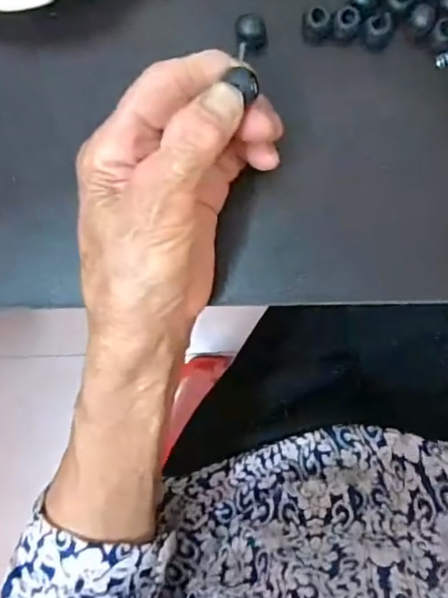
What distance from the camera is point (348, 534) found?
32.0 cm

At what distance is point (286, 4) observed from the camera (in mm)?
280

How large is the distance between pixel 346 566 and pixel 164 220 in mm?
204

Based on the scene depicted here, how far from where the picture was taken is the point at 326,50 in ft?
0.907

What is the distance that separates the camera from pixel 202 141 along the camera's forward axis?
0.207m

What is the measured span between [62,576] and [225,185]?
0.212 metres

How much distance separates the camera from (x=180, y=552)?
36.4 cm

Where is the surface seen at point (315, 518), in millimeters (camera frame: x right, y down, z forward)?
(60, 138, 342)

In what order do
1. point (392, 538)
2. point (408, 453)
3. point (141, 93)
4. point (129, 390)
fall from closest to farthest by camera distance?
point (141, 93) → point (129, 390) → point (392, 538) → point (408, 453)

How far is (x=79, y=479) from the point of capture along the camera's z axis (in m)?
0.276

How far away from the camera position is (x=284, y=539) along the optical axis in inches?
12.71

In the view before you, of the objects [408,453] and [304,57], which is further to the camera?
[408,453]

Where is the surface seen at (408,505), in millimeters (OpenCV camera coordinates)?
(118, 129, 334)

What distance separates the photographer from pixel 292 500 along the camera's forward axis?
354mm

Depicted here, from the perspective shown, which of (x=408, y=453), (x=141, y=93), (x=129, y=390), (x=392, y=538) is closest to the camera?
(x=141, y=93)

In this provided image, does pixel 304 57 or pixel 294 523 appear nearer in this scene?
pixel 304 57

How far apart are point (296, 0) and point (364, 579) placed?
0.301 m

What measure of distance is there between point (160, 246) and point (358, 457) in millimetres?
236

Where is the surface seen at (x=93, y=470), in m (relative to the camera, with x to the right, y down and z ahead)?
(-0.061, 0.082, 0.275)

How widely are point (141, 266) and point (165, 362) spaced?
5.5 centimetres

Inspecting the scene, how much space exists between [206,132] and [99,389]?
12.5 centimetres

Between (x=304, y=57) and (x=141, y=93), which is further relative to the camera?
(x=304, y=57)

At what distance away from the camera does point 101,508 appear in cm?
28.2
